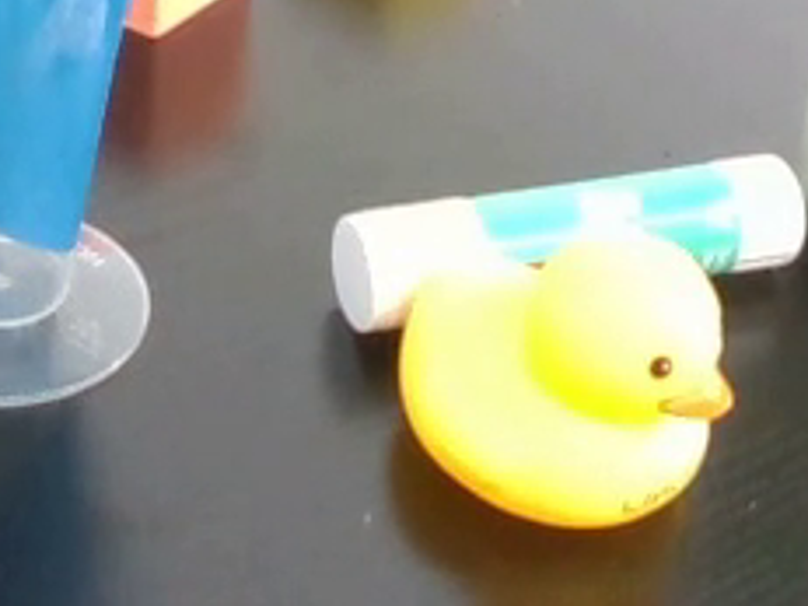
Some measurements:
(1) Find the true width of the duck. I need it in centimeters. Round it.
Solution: Around 5 cm, I'd say.
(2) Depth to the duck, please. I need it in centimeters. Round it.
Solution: 31 cm, roughly.
